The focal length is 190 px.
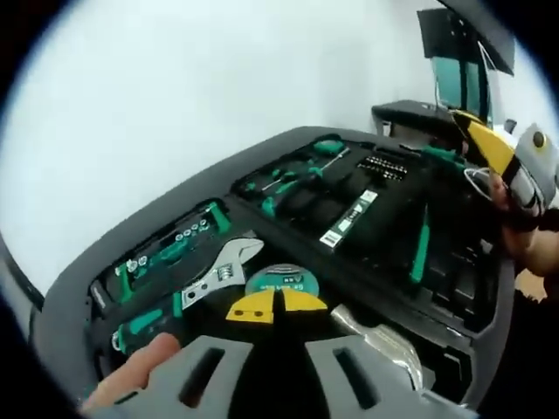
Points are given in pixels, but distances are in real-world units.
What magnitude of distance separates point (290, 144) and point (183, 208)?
0.310 m

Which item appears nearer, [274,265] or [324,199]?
[274,265]

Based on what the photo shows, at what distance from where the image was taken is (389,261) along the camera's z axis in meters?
0.137

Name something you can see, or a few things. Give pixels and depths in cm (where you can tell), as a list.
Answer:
- desk (410, 112): 80.6 cm
- open toolbox (262, 227): 19.4 cm
- dark monitor (439, 35)

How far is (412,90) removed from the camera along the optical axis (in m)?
1.316

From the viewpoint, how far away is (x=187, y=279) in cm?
15.2

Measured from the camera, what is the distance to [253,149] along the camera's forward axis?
499 mm

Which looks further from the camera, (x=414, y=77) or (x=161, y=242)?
(x=414, y=77)

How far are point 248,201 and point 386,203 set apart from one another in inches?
7.01

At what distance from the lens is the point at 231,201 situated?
0.247 meters

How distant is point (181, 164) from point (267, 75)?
1.274 ft

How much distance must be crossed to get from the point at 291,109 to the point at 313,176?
0.456 metres

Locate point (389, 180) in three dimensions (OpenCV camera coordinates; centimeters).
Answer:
(15.2, -4.1, 23.0)

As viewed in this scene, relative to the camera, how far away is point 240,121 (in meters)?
0.502

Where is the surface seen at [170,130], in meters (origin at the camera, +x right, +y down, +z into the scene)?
(-0.284, -0.199, 0.375)

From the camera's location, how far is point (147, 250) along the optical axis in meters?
0.195

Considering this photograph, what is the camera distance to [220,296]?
13.5 centimetres

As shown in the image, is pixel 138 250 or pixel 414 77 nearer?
pixel 138 250
